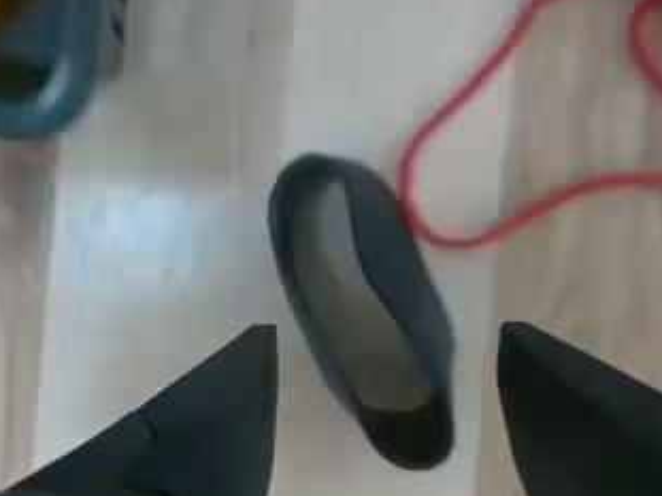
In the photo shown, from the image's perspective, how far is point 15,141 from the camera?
135 mm

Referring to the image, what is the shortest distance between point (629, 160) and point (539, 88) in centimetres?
2.2

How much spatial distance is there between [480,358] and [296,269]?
0.129ft

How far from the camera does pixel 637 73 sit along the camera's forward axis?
0.132 m

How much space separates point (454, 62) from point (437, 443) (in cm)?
7.4

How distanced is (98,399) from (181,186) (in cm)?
4.5

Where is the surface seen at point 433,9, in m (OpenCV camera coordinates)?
(0.020, -0.046, 0.133)

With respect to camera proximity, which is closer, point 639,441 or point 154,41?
point 639,441

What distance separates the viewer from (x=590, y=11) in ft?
0.433

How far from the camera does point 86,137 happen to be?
0.135 metres

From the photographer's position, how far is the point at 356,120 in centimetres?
13.4

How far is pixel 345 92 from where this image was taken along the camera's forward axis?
5.26 inches

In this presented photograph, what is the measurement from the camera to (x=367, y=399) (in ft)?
0.439

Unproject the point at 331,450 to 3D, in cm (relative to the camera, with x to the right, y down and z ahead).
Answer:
(0.0, 3.9, 13.5)

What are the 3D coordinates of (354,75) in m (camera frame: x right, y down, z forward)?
(0.005, -0.034, 0.133)

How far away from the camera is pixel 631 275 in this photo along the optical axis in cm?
13.3

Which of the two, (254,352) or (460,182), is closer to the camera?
(254,352)

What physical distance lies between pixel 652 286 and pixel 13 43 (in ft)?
0.434

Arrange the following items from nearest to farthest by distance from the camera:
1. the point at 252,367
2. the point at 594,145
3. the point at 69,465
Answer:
1. the point at 69,465
2. the point at 252,367
3. the point at 594,145

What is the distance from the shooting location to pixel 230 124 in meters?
0.134

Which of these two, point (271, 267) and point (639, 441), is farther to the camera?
point (271, 267)

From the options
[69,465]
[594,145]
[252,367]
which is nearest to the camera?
[69,465]
